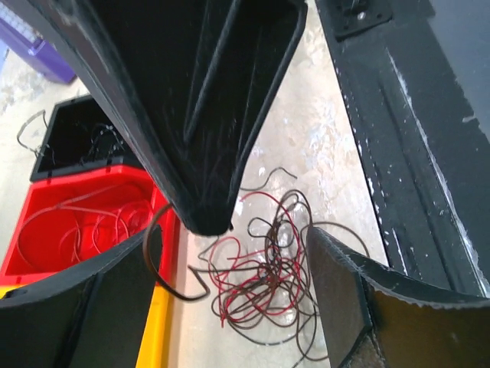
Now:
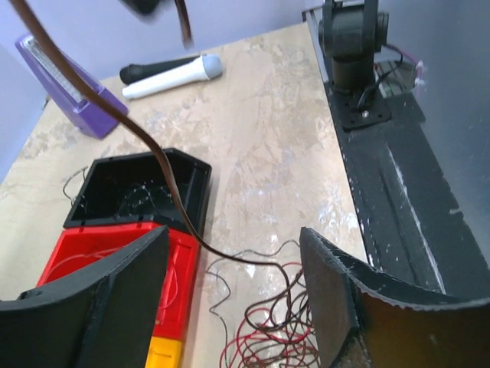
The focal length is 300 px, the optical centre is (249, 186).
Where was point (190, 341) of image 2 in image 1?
[180, 286]
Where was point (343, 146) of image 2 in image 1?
[336, 58]
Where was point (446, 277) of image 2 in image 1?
[457, 195]
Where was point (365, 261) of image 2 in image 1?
[364, 185]
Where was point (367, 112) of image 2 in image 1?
[363, 13]
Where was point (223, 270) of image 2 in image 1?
hidden
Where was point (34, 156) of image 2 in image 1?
[2, 111]
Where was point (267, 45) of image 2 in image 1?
out of view
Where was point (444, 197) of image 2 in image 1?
[456, 104]
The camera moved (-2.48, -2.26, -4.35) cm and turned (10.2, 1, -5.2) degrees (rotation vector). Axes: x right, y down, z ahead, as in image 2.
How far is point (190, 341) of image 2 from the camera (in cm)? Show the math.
Same point in image 1: (180, 286)
Lens distortion: small
Corrected for the turn = (180, 286) rotated by (-10.2, -1, 5.2) degrees = (157, 343)
Shift in x = 157 - 190 = -33 px
Pixels from centre = 157 - 249 = -92 px
Depth = (focal length * move right - pixels from centre * move ahead) / shift = (300 * (-2.48) - (-92) * (-4.35)) / (-33) = (-744 - 400.2) / (-33) = -1144.2 / (-33) = 34.7 cm
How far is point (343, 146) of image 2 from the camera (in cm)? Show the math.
Same point in image 1: (336, 58)
Lens distortion: small
Corrected for the turn = (336, 58) rotated by (-10.2, -1, 5.2) degrees = (334, 125)
Shift in y = 125 - 146 = -21 px
Pixels from centre = 125 - 186 = -61 px
Depth = (focal length * move down - pixels from centre * move ahead) / shift = (300 * (-2.26) - (-61) * (-4.35)) / (-21) = (-678 - 265.35) / (-21) = -943.35 / (-21) = 44.9 cm
